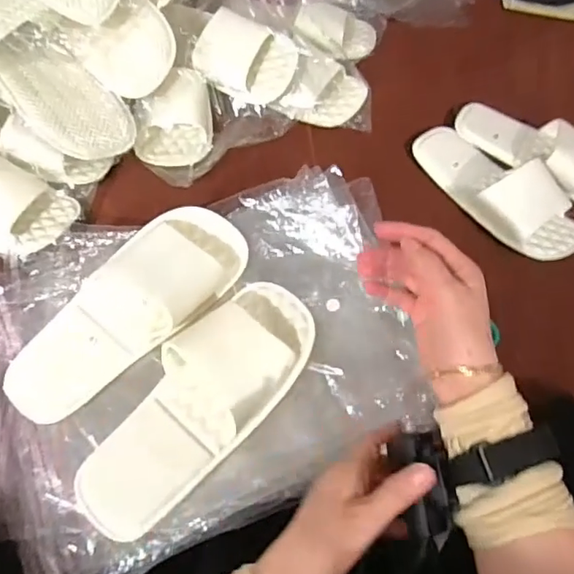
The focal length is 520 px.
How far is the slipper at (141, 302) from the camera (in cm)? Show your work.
Edges: (10, 403), (232, 223)
Physical span parallel to the image plane: about 28.9 cm
Span in pixels = sqrt((232 - 10)^2 + (403 - 223)^2) = 286 px
Distance from the camera = focal length * physical span / span in pixels = 520 * 28.9 / 286 = 52.5 cm
